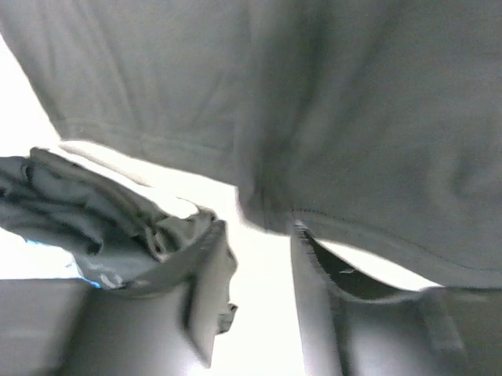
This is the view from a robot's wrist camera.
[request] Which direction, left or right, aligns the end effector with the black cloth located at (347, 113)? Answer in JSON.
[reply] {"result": "right"}
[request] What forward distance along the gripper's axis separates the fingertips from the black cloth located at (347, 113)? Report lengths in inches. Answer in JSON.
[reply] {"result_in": 1.0}
